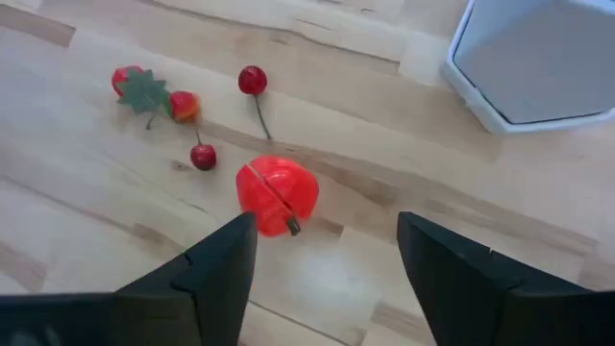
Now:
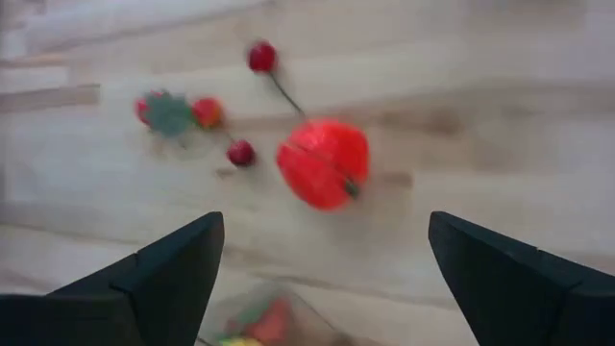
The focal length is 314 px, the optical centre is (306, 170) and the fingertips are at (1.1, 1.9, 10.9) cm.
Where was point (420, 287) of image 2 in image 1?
[324, 319]
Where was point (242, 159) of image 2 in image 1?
[204, 163]
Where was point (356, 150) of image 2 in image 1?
[307, 195]
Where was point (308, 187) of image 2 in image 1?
[257, 213]
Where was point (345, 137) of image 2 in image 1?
[302, 181]
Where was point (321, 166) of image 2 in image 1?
[274, 199]
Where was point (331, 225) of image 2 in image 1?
[263, 247]
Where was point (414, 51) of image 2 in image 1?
[380, 130]
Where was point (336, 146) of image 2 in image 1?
[293, 186]
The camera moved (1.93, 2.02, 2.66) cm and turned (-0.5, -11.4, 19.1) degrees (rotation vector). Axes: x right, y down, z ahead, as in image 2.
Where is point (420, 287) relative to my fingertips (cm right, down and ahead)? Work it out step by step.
Same point in image 1: (324, 319)
Lens distortion: small, but the parallax is too slight for a reliable depth
Depth by eye: about 21.3 cm
Right of the camera = (x - centre x) * depth / focal length = (420 - 306) * 21.3 / 314 = 7.7 cm
Down from the camera = (y - centre y) * depth / focal length = (287 - 170) * 21.3 / 314 = 7.9 cm
Offset = (right, down, depth) - fingertips = (7.7, 7.9, 21.3) - (1.1, 1.9, 10.9) = (6.6, 6.0, 10.4) cm
Between the fingers? no
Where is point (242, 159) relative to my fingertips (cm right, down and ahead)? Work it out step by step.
Same point in image 1: (204, 163)
Lens distortion: small
Corrected for the turn = (204, 163) rotated by (0.5, 11.4, -19.1) degrees = (271, 183)
Parallax in x = 271 - 242 = 29 px
Pixels from centre = 271 - 306 = -35 px
Depth = (focal length * move right - pixels from centre * move ahead) / parallax = (314 * 1.93 - (-35) * 2.66) / 29 = (606.02 - (-93.1)) / 29 = 699.12 / 29 = 24.1 cm
Right of the camera = (x - centre x) * depth / focal length = (242 - 306) * 24.1 / 314 = -4.9 cm
Down from the camera = (y - centre y) * depth / focal length = (159 - 170) * 24.1 / 314 = -0.8 cm
Offset = (right, down, depth) - fingertips = (-4.9, -0.8, 24.1) - (1.1, 1.9, 10.9) = (-6.0, -2.7, 13.2) cm
Between the fingers? no
